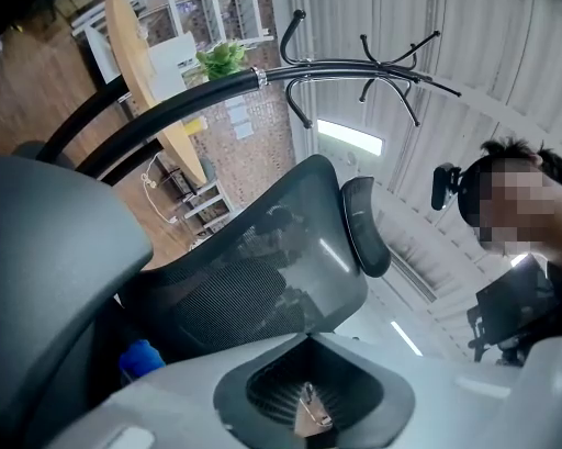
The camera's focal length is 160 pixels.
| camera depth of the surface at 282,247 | 0.34m |
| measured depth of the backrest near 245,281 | 0.30m |
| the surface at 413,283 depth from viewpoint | 1.90m |
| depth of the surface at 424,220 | 1.72m |
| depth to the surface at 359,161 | 2.43m |
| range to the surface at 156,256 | 1.19m |
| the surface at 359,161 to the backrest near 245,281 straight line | 2.75m |
